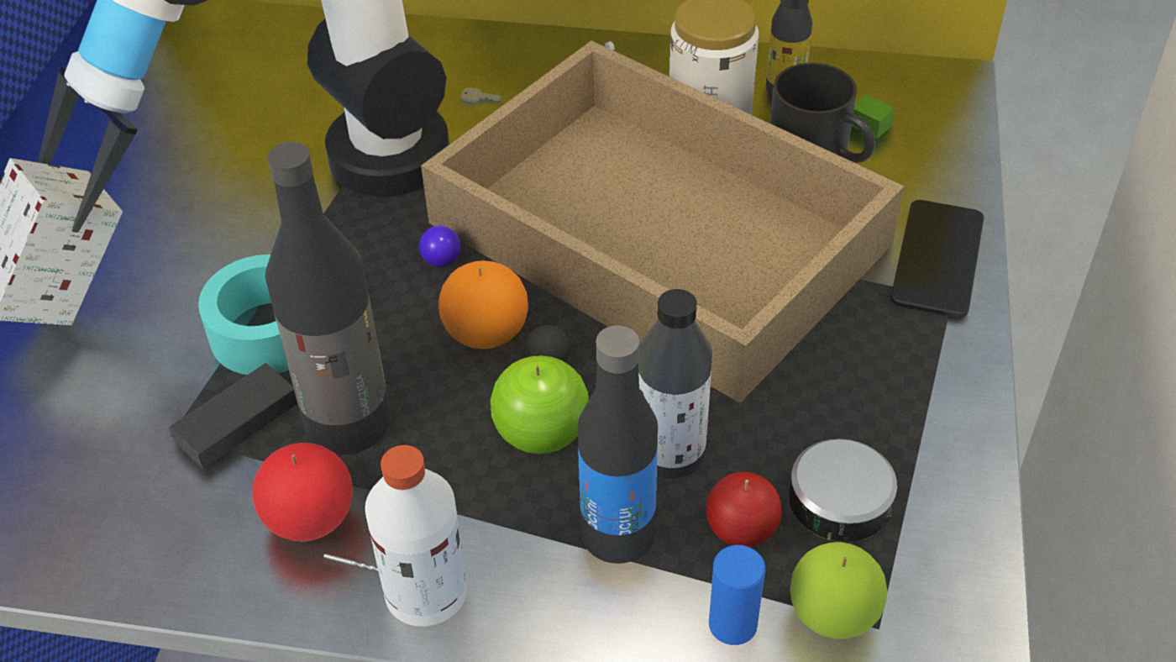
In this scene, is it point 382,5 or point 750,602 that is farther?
point 382,5

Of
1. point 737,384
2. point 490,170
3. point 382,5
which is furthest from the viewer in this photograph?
point 490,170

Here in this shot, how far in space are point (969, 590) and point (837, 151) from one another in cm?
51.2

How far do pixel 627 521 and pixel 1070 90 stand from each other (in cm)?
225.2

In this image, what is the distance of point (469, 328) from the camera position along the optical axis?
1.233 meters

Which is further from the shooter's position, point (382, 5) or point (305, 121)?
point (305, 121)

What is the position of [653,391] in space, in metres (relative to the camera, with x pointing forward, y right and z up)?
(1.101, 0.052, -0.048)

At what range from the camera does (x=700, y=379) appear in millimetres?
1091

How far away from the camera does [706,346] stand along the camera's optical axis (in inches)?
42.94

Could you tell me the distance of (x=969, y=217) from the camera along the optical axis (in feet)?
4.520

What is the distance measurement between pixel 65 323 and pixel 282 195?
0.380 metres

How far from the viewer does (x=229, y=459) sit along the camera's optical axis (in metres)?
1.196

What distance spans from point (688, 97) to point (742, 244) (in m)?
0.168

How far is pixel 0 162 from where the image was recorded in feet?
4.836

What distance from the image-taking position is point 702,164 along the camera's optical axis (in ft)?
4.750

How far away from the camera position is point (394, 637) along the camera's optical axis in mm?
1075

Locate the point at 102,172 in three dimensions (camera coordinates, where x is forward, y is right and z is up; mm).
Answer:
(1195, -417, 136)
